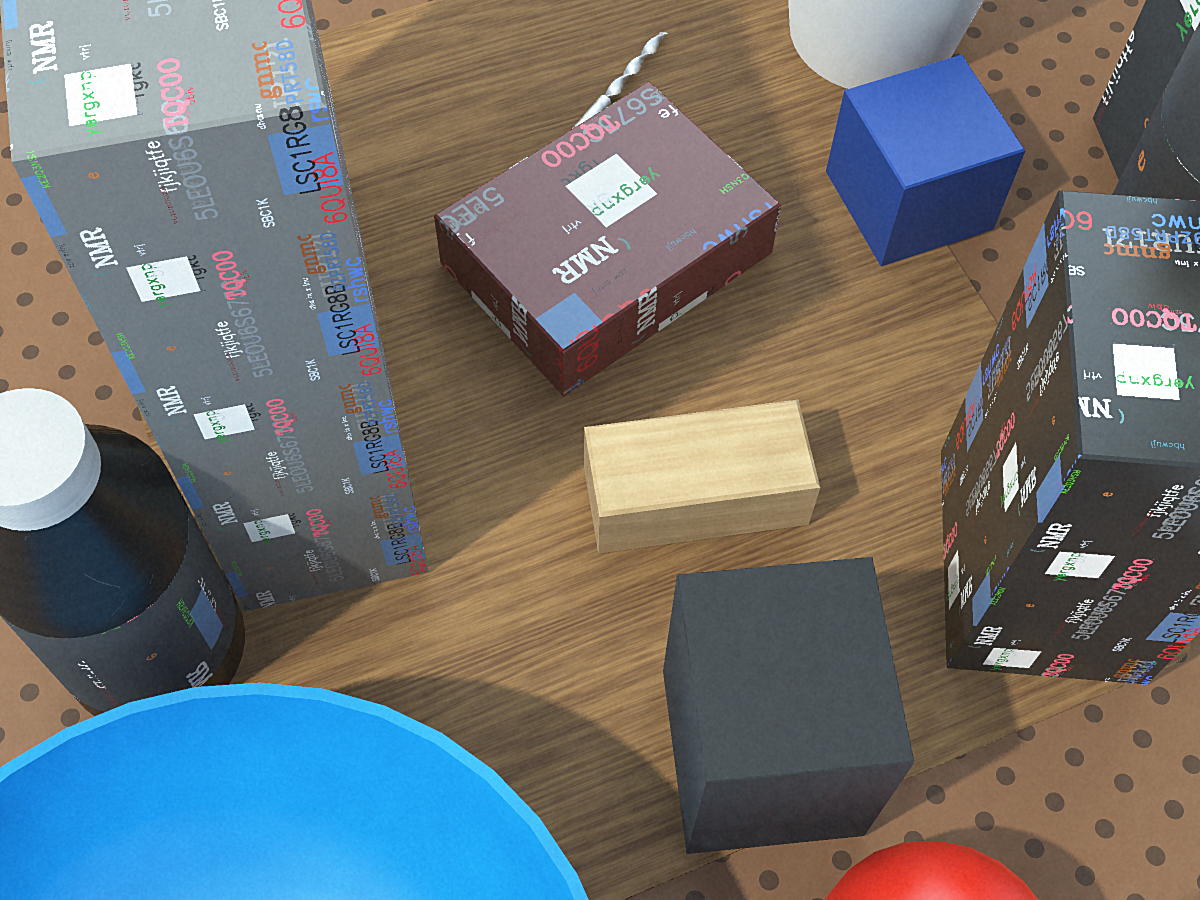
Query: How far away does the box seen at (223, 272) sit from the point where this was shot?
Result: 31.0 cm
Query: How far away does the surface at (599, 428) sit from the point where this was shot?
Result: 45.5 cm
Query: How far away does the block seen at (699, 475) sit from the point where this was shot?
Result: 44.8 cm
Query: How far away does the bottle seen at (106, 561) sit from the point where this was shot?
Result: 35.9 cm
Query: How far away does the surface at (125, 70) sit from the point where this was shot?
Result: 27.7 cm
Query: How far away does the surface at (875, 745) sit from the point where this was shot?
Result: 36.4 cm
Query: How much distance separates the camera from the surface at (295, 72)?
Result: 27.8 cm
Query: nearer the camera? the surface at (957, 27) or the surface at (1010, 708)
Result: the surface at (1010, 708)
